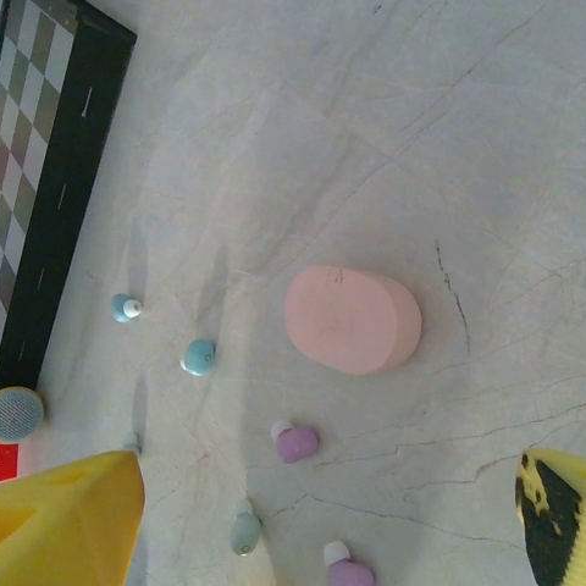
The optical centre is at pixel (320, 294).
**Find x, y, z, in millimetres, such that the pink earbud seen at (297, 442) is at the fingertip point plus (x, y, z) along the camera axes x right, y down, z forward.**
[-12, 34, 131]

